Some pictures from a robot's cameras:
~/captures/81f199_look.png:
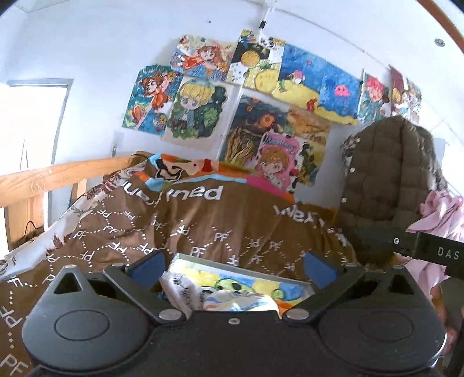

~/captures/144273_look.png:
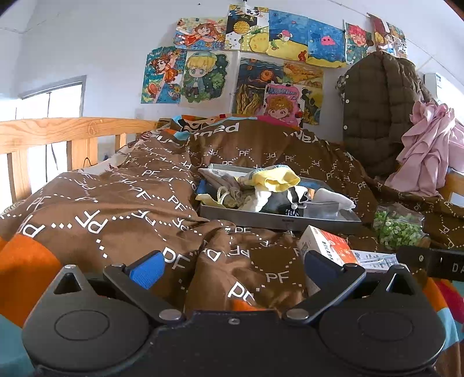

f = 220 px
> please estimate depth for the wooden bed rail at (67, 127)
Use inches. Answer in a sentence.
The camera's distance to the wooden bed rail at (67, 127) comes out to 14 in.
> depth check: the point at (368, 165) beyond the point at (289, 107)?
No
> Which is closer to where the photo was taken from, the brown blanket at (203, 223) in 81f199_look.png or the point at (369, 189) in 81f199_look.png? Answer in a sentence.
Of the brown blanket at (203, 223) in 81f199_look.png and the point at (369, 189) in 81f199_look.png, the one in front from the camera's view is the brown blanket at (203, 223) in 81f199_look.png.
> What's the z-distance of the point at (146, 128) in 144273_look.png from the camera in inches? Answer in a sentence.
The point at (146, 128) in 144273_look.png has a depth from the camera of 35 in.
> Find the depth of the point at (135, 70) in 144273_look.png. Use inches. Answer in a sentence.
The image puts the point at (135, 70) in 144273_look.png at a depth of 43 in.
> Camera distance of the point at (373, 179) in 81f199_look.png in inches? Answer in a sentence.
Looking through the camera, the point at (373, 179) in 81f199_look.png is about 31 in away.
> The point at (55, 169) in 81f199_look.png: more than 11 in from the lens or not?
Yes
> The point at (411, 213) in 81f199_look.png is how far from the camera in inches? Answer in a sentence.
The estimated depth of the point at (411, 213) in 81f199_look.png from the camera is 24 in.
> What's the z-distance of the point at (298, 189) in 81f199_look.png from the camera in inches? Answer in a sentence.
The camera sees the point at (298, 189) in 81f199_look.png at a depth of 45 in.
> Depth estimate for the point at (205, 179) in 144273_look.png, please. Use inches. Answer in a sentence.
The point at (205, 179) in 144273_look.png is at a depth of 20 in.
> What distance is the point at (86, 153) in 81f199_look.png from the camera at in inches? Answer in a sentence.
The scene depth at the point at (86, 153) in 81f199_look.png is 41 in.
